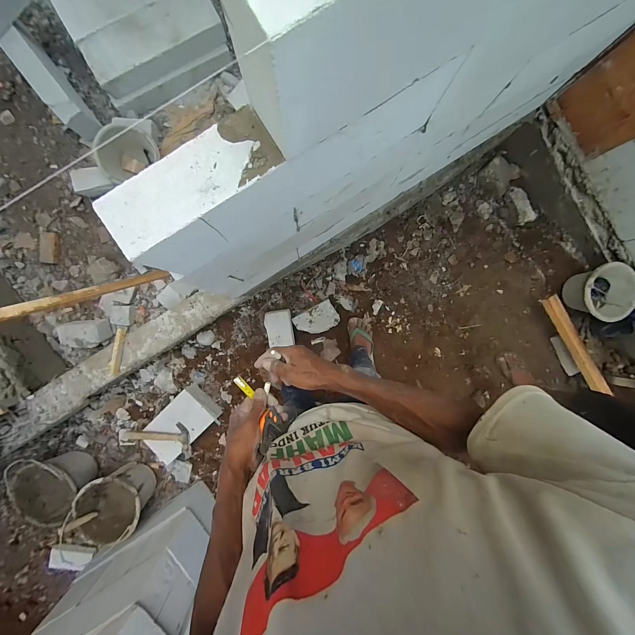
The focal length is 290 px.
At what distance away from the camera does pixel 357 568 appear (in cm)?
21.9

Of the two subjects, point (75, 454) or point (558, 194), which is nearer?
point (558, 194)

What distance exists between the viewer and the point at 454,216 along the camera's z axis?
4.966ft

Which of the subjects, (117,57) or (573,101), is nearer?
(573,101)

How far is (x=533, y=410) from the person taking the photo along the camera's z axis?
307mm

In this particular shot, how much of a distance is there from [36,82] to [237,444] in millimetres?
1846

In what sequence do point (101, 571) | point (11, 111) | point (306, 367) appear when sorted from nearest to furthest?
1. point (306, 367)
2. point (101, 571)
3. point (11, 111)

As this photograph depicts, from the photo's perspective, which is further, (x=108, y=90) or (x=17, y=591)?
(x=17, y=591)

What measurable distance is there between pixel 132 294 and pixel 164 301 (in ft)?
0.919

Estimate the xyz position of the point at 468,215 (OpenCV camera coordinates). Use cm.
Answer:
(78.6, -53.4, 151.3)

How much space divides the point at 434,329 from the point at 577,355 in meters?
0.605

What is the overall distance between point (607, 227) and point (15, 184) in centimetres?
286.9

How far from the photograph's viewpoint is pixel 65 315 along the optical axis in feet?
5.152

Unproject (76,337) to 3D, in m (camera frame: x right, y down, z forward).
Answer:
(-1.217, 0.099, 1.461)

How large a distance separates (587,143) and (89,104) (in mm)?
2268

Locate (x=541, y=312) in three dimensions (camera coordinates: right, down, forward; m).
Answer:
(1.083, -0.024, 1.401)

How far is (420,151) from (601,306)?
123.2 centimetres

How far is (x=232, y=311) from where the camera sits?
1406 millimetres

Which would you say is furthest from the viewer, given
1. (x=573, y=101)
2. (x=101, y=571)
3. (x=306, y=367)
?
(x=101, y=571)

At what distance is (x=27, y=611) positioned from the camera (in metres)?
1.599

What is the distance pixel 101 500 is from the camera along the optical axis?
1447 millimetres

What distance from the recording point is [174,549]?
1.135m

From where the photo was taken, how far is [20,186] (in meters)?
1.509
